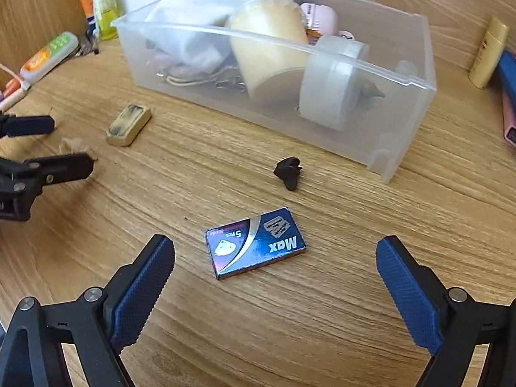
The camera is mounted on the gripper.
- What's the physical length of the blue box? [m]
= 0.048
